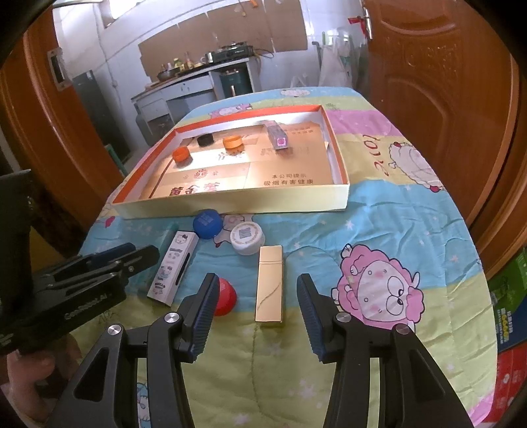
1. How far should the jaws open to grab the gold lighter at (269, 282), in cm?
It measures about 1.9 centimetres.
2. Say which is nearer to the lens: the quilted cotton-like cloth at (378, 230) or the gold lighter at (269, 282).
The closer one is the gold lighter.
3. So how far is the quilted cotton-like cloth at (378, 230) from the gold lighter at (269, 282), in cm?
Roughly 11.1 centimetres.
